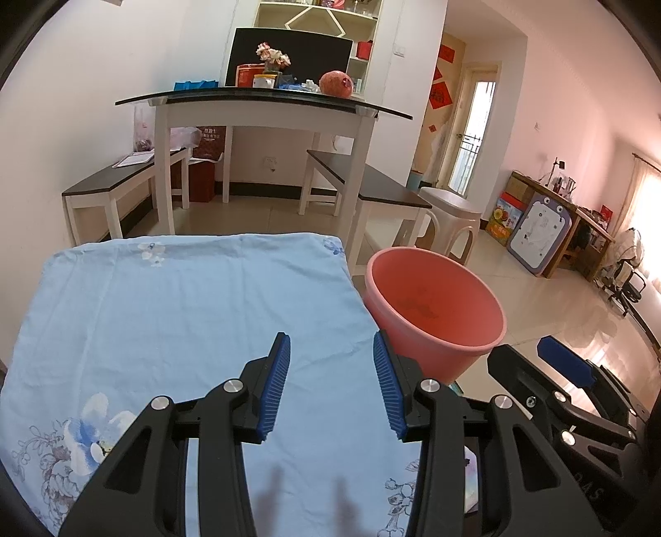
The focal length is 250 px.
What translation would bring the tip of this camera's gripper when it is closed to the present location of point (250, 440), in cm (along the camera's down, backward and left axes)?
(1.6, 6.9, 2.4)

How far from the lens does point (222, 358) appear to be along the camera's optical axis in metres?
0.227

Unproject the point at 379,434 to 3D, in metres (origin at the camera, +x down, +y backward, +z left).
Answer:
(0.142, -0.187, -0.042)

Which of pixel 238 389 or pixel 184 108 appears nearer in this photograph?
pixel 238 389

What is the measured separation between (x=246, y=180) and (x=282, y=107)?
52.44 inches

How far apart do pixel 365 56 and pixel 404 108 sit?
50.7 cm

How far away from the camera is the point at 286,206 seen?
1.773 meters

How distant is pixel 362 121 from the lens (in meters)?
0.621

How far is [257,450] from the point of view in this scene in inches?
6.26

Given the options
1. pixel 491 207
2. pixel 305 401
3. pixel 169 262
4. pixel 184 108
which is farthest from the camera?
pixel 491 207

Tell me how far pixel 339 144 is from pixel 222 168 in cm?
86.3

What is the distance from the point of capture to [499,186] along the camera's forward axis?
2098 mm

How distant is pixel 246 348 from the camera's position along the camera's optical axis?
0.243 m

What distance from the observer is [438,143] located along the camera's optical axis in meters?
2.906

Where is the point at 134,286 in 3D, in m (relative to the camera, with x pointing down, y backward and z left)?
(0.019, -0.265, 0.265)

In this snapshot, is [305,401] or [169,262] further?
[169,262]

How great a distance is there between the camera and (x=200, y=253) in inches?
13.52

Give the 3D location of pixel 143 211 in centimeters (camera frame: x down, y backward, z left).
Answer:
(-40.4, -132.4, 125.5)

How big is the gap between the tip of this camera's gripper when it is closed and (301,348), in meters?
0.137

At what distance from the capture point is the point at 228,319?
26.9cm

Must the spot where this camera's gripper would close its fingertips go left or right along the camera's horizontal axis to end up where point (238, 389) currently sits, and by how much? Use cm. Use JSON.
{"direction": "left", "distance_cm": 3.0}

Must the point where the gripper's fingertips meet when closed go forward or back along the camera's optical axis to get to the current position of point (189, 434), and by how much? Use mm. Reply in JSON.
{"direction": "back", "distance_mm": 71}

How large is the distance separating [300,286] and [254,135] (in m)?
1.674

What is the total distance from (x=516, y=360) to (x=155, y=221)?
5.796 feet

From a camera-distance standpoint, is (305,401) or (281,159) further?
(281,159)

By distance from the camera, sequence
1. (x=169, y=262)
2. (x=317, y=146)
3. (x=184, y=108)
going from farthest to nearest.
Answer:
(x=317, y=146), (x=184, y=108), (x=169, y=262)

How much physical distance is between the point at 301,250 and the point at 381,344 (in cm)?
29.8
